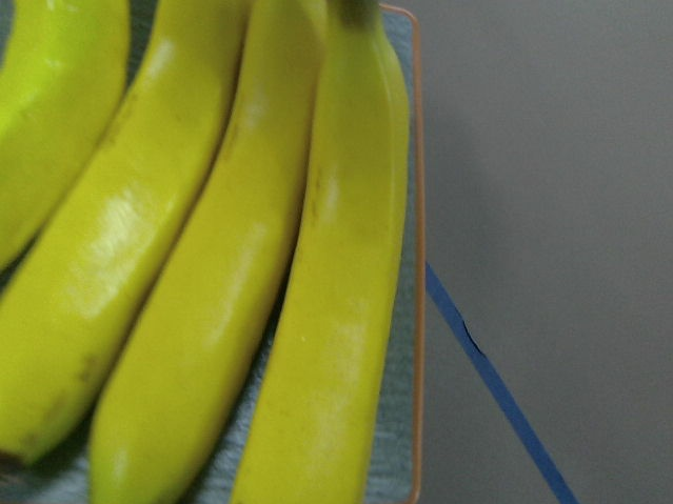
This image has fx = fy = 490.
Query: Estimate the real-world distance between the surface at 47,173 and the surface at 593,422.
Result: Roughly 30.4 cm.
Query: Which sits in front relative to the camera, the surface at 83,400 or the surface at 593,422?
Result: The surface at 83,400.
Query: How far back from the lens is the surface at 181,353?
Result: Roughly 12.8 cm.
